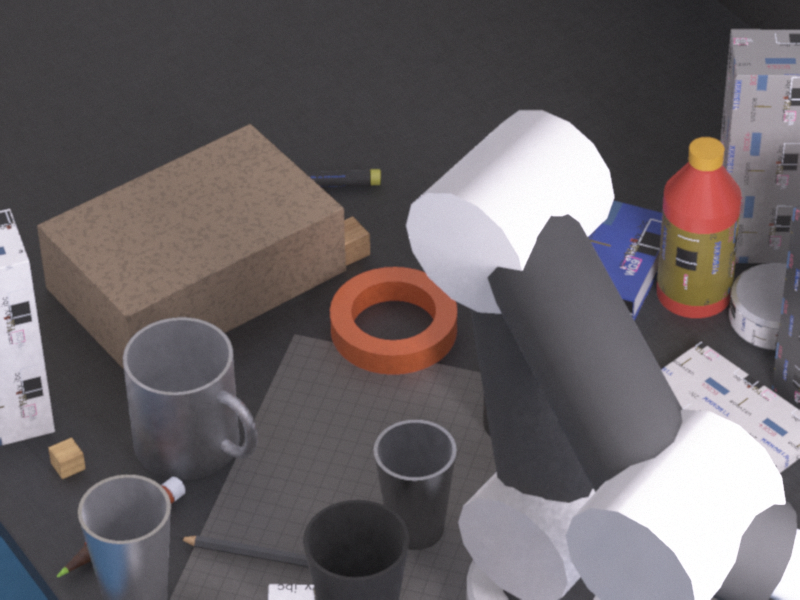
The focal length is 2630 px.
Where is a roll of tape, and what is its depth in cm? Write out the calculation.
Location: (392, 350)
Opposite edges: (331, 321), (456, 321)
Apparent size = 456 - 331 = 125 px
Real size ≈ 11.1 cm
Depth = focal length × real size / apparent size = 2630 × 11.1 / 125 = 233.5 cm
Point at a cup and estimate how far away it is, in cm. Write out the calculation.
Location: (128, 537)
Opposite edges: (85, 537), (168, 537)
Apparent size = 168 - 85 = 83 px
Real size ≈ 6.5 cm
Depth = focal length × real size / apparent size = 2630 × 6.5 / 83 = 206.0 cm
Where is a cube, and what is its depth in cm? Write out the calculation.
Location: (67, 458)
Opposite edges: (60, 443), (73, 473)
Apparent size = √((73 - 60)² + (473 - 443)²) = 33 px
Real size ≈ 2.7 cm
Depth = focal length × real size / apparent size = 2630 × 2.7 / 33 = 215.2 cm
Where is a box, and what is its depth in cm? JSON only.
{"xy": [763, 139], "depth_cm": 231.6}
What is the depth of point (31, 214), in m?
2.481
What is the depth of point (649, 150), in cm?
253.6
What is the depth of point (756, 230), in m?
2.391
